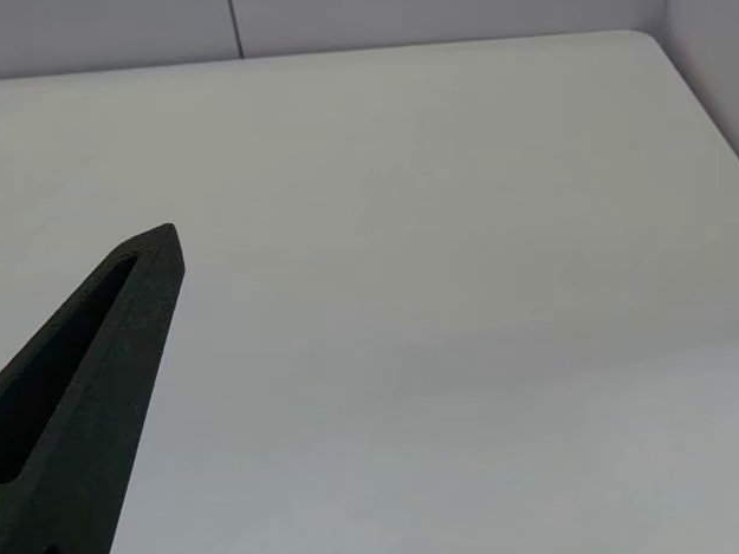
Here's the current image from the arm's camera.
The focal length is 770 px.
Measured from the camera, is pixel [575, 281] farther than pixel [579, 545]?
Yes
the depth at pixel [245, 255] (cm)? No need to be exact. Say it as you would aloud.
Forty-six centimetres
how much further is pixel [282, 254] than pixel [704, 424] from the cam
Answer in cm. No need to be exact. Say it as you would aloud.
Thirteen centimetres
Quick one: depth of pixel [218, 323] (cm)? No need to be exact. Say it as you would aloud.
Forty-two centimetres
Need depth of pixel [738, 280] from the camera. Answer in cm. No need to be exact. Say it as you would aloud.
Forty centimetres
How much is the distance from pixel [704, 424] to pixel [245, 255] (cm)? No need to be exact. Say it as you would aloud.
Twenty-seven centimetres
